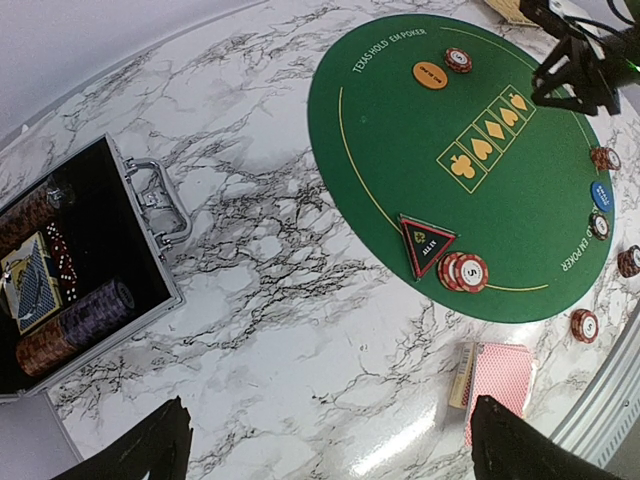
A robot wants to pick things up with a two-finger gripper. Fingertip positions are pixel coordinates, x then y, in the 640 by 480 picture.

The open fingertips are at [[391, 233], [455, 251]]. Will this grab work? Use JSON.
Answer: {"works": false, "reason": "finger_hits_object"}

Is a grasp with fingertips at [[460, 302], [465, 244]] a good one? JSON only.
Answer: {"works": true}

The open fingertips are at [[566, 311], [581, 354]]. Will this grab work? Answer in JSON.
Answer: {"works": false, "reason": "slips"}

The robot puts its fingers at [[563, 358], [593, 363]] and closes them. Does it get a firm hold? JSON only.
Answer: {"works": false, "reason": "misses"}

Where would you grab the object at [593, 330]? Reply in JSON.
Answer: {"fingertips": [[580, 300], [583, 351]]}

